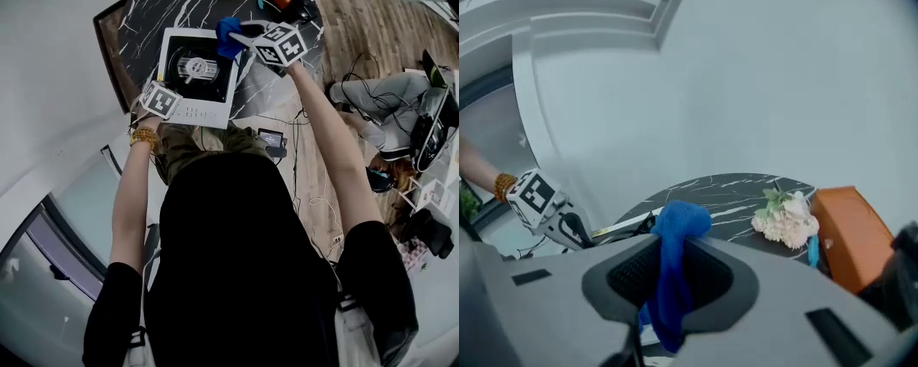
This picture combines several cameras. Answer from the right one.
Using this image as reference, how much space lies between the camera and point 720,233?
328 mm

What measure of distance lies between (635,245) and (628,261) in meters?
0.016

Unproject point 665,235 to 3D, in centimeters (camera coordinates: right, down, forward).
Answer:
(-1.8, 4.3, 10.3)

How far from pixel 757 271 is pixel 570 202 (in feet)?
1.079

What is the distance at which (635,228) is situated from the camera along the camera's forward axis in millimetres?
282

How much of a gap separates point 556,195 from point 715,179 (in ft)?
1.752

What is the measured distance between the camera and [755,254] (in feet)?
0.233

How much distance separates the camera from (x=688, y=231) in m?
0.107

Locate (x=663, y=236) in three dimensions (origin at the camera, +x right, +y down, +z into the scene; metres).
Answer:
(-0.020, 0.044, 0.103)

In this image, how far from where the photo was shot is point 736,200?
424 millimetres

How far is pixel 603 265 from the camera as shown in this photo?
5.4 cm

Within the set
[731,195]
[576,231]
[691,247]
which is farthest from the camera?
[731,195]

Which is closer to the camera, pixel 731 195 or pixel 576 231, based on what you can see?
pixel 576 231

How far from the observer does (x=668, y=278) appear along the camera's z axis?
100 mm

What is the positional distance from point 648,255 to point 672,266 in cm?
2.9

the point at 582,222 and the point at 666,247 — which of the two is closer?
the point at 666,247

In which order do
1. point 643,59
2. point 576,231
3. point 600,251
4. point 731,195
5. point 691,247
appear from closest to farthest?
1. point 600,251
2. point 691,247
3. point 576,231
4. point 731,195
5. point 643,59

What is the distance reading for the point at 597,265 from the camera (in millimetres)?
52

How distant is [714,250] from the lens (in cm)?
8.0

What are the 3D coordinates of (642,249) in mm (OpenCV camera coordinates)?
(-30, 44, 78)

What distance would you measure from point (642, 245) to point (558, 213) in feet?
0.807

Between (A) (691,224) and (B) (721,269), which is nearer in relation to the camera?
(B) (721,269)

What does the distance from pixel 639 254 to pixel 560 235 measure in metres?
0.249
